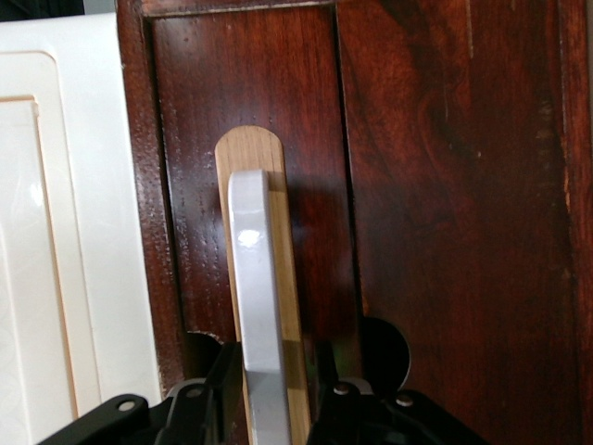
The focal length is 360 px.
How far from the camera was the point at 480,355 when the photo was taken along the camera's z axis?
0.163m

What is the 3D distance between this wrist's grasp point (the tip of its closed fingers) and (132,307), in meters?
0.067

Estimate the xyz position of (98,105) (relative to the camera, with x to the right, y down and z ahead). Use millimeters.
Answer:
(-88, -54, 157)

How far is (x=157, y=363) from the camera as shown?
166 mm

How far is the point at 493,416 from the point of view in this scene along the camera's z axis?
0.166 metres

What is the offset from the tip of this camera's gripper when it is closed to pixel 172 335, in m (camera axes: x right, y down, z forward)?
(-0.046, -0.003, 0.001)

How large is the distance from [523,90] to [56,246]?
21.8cm

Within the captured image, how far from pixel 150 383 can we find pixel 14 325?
0.068 metres

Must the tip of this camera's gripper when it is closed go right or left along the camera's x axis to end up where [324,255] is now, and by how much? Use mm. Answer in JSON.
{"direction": "right", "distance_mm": 23}

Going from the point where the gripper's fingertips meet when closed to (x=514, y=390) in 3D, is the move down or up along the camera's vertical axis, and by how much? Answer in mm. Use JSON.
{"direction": "down", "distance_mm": 23}

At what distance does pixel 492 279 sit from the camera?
0.160 metres

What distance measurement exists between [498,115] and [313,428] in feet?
0.473

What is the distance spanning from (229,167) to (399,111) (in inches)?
3.03

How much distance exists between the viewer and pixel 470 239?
159 millimetres

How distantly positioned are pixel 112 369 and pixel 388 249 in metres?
0.139

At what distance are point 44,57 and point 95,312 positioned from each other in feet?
0.377

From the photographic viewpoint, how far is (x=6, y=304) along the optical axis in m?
0.164

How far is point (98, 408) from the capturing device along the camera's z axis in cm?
10.4

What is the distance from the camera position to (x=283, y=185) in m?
0.154

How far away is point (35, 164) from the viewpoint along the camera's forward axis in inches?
6.24

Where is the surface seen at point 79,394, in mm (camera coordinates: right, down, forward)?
(-104, 79, 168)

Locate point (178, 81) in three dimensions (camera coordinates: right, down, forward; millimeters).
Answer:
(-52, -63, 154)
